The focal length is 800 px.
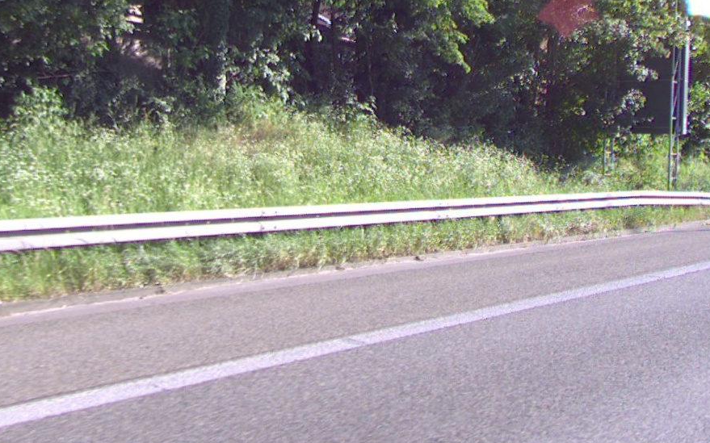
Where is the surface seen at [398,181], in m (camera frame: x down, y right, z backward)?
(-0.79, 0.82, -16.57)

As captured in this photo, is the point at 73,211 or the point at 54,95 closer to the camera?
the point at 73,211

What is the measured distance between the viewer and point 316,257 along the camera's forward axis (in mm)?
10980

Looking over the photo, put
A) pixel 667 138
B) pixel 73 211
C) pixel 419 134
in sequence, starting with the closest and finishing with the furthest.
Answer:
pixel 73 211
pixel 419 134
pixel 667 138

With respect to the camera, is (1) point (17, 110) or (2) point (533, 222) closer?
(1) point (17, 110)

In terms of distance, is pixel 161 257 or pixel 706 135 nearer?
pixel 161 257

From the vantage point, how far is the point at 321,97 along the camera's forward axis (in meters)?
18.5

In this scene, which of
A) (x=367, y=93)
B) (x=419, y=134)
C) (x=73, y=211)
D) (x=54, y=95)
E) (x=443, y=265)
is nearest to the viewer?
(x=73, y=211)

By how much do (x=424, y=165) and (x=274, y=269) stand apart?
321 inches

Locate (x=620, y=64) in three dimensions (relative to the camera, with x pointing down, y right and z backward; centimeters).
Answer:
(-432, 735, -2415)

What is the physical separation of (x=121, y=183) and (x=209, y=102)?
15.7ft

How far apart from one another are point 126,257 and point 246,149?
19.8 ft

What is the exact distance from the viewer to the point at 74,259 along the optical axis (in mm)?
8386

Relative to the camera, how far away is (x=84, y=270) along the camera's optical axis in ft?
27.7

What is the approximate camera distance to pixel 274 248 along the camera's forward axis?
406 inches

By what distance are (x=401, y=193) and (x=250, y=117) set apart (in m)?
4.11

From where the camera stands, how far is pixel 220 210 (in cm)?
1162

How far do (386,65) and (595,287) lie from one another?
10856 mm

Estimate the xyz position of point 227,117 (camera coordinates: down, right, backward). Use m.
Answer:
(-2.07, -2.63, -16.32)

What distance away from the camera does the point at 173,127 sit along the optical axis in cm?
1444

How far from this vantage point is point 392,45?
19.4m

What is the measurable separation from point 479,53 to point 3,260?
1738 cm

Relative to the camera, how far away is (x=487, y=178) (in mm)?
17003
